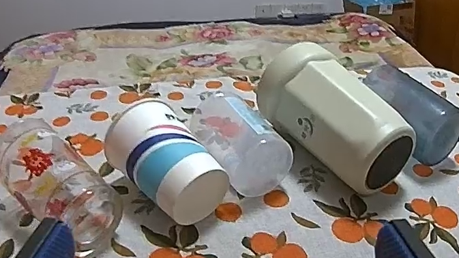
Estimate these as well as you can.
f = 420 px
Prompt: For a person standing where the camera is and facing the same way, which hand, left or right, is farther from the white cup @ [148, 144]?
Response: right

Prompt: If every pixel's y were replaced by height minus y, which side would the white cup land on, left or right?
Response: left

